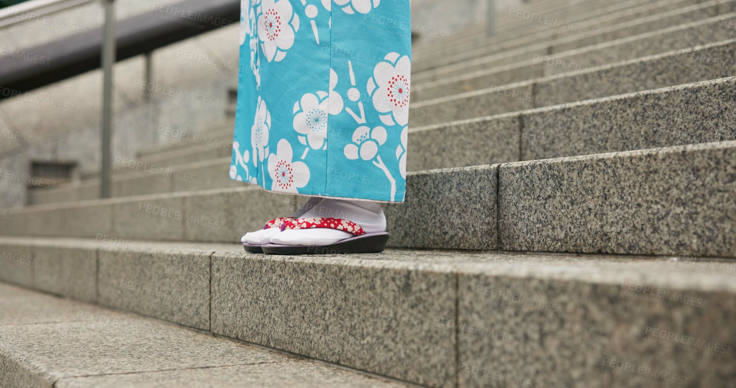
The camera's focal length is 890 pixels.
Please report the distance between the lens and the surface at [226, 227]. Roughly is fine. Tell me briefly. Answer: Somewhere near 232 centimetres.
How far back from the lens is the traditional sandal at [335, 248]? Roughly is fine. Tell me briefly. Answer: It's 161 centimetres away.
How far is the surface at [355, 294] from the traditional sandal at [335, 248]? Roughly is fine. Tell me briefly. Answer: Just about 21 centimetres.
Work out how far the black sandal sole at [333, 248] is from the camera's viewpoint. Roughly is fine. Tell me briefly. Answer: 161 centimetres.
